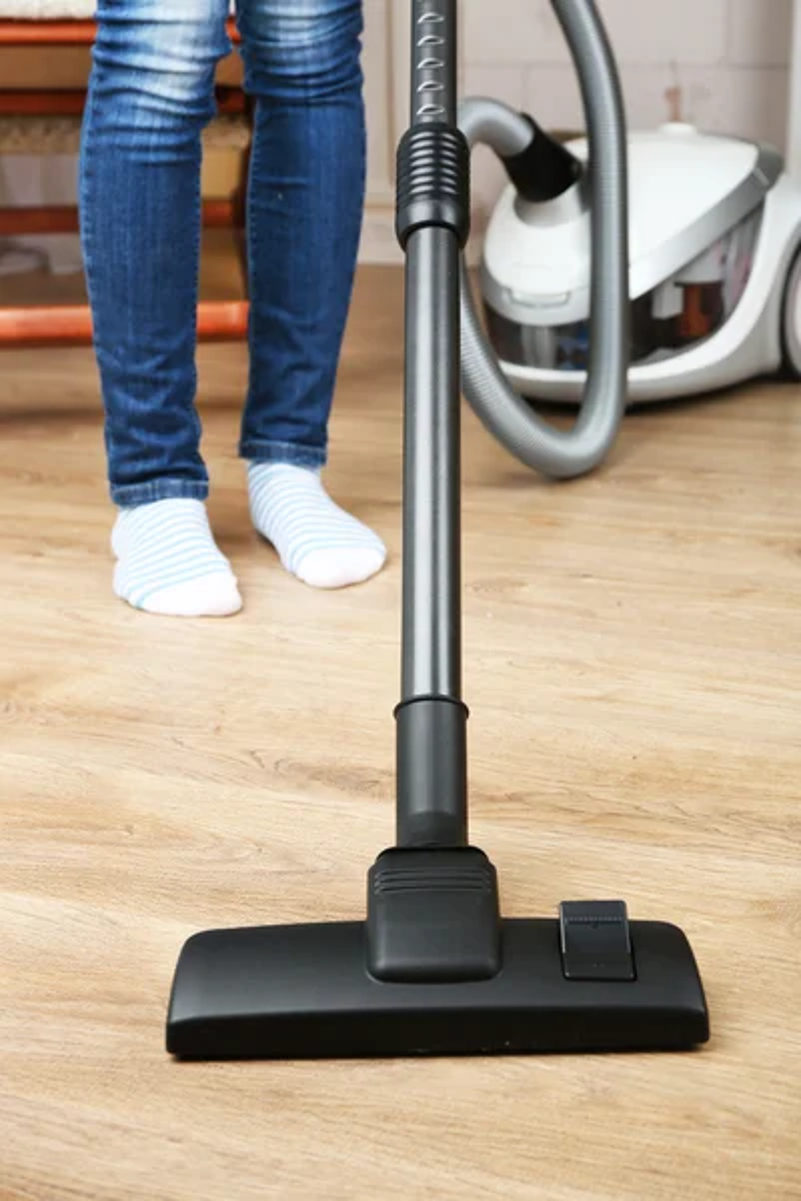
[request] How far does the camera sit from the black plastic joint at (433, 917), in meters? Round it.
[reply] 1.21 meters
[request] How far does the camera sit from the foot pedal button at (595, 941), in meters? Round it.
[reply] 1.22 meters
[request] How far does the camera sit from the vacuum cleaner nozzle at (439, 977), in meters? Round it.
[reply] 1.20 meters
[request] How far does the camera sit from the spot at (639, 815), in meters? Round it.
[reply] 1.48 meters
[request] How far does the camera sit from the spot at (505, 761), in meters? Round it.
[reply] 1.56 meters
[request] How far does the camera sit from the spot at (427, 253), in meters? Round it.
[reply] 1.36 meters
